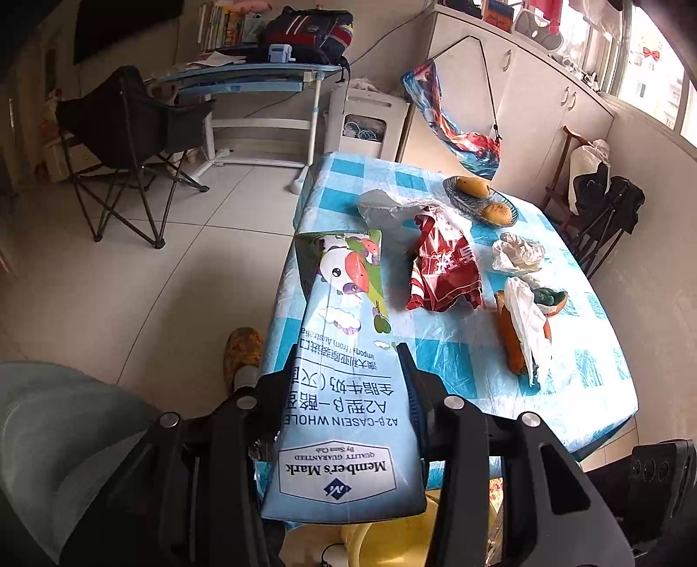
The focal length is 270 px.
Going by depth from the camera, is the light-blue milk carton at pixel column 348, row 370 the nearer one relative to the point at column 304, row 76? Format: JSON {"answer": true}
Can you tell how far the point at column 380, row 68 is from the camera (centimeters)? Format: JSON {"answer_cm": 102.7}
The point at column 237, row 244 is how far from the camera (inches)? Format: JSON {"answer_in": 34.8}
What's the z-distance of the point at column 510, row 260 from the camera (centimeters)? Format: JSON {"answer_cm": 30.0}
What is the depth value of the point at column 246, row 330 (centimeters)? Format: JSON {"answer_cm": 57.8}
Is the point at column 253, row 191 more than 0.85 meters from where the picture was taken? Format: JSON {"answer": true}
